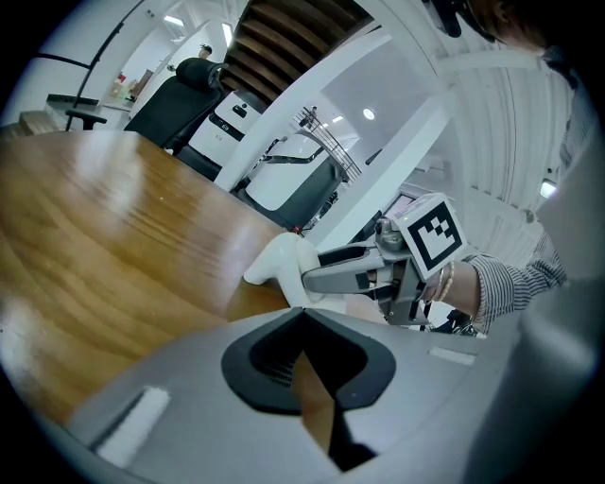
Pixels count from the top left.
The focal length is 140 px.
Prompt: In terms of distance from the camera, does the spot at pixel (216, 148) exceed the soap seen at (280, 264)? Write 1 for yes and 0 for no.
Response: 1

Prompt: In terms of distance from the camera, does the spot at pixel (272, 165) exceed the spot at pixel (321, 279)? Write 1 for yes and 0 for no.
Response: 1

Prompt: In terms of distance from the camera, does the spot at pixel (298, 285) exceed the spot at pixel (318, 161)? Write 1 for yes and 0 for no.
Response: 0

